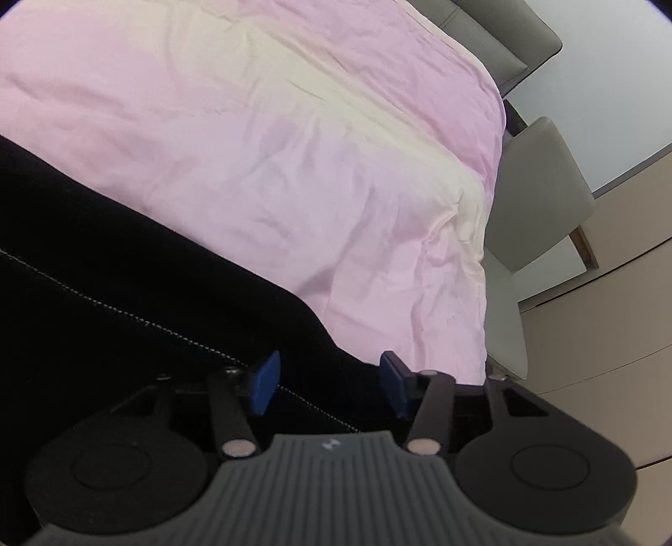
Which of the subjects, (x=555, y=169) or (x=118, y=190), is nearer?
(x=118, y=190)

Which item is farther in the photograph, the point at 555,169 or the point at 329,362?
the point at 555,169

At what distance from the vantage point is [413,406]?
8.8 centimetres

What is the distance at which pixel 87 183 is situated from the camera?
15.4 centimetres

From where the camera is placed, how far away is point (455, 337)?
0.322 meters

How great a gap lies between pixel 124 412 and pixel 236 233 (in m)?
0.148

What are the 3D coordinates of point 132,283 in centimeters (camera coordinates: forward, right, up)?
(12.5, -9.3, -0.2)

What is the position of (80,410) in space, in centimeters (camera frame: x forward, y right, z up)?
(9.5, -11.0, -5.7)

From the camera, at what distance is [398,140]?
38.7 cm

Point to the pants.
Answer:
(105,251)

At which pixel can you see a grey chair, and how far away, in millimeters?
[542, 189], 728 millimeters

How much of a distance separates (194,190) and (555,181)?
0.928 meters

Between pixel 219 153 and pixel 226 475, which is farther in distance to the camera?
pixel 219 153

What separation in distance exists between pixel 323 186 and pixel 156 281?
165 mm

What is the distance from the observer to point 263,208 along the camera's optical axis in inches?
8.63

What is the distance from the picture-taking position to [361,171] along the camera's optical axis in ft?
0.988

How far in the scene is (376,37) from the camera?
45.5 centimetres

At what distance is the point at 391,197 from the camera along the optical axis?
0.314 metres

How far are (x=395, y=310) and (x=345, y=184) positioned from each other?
0.407 ft
